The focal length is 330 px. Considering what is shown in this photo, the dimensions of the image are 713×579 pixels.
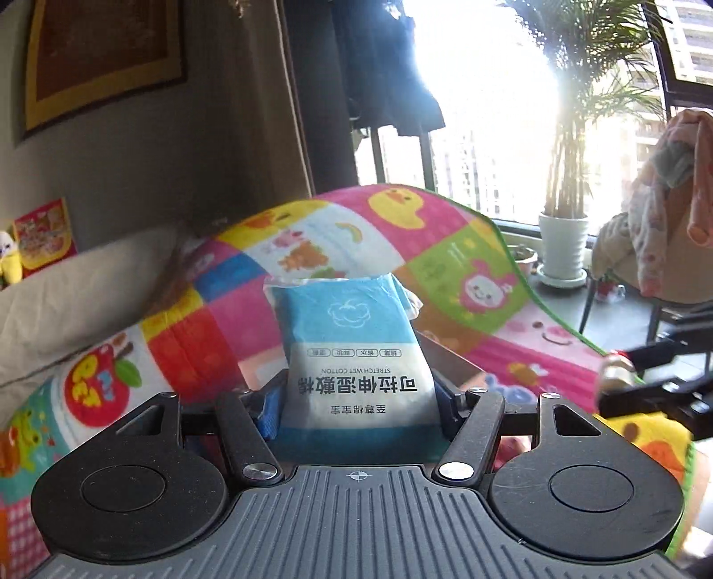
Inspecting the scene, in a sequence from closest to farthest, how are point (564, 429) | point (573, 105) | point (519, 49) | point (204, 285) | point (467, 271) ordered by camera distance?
1. point (564, 429)
2. point (204, 285)
3. point (467, 271)
4. point (573, 105)
5. point (519, 49)

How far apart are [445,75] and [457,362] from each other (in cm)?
238.8

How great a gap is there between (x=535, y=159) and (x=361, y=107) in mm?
1236

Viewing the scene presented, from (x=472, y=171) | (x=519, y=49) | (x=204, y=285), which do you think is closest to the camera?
(x=204, y=285)

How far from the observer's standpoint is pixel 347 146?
1.048 meters

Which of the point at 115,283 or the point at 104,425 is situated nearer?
the point at 104,425

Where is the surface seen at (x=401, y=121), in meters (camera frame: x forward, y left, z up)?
(1.556, -0.228, 0.892)

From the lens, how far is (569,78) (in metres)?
1.220

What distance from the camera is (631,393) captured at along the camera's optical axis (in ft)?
0.436

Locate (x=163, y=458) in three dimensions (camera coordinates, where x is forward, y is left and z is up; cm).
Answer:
(5.8, 4.3, -3.6)

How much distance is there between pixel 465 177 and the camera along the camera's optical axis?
8.027ft

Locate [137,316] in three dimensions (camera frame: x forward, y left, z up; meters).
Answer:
(0.838, 0.654, -0.066)

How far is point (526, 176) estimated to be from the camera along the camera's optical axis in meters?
1.989

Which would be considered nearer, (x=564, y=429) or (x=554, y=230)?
(x=564, y=429)

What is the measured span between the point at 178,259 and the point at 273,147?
425 mm

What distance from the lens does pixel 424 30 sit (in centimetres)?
169.1

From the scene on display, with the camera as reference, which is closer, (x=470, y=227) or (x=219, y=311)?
(x=219, y=311)

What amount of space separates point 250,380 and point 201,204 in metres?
0.949

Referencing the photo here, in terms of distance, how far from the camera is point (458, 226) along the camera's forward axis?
2.034 ft

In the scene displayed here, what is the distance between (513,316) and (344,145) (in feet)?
2.662

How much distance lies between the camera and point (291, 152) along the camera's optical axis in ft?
2.459

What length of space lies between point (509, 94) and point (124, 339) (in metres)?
2.320

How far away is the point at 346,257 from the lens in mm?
508
